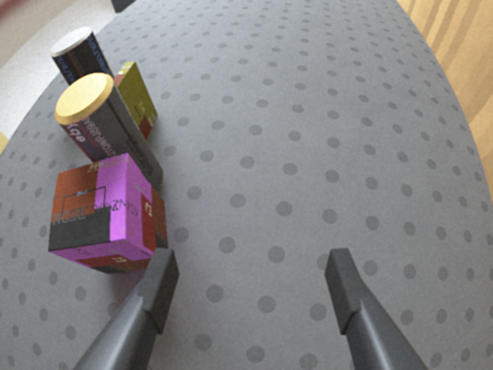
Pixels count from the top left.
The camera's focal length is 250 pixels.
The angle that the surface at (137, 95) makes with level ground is 90°.
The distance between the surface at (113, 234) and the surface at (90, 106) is 9 cm.
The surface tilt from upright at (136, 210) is 0°.
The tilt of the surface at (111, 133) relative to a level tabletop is 90°.
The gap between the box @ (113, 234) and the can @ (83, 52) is 21 cm.
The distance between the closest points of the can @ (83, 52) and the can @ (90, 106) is 17 cm.
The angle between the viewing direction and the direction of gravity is 28°.
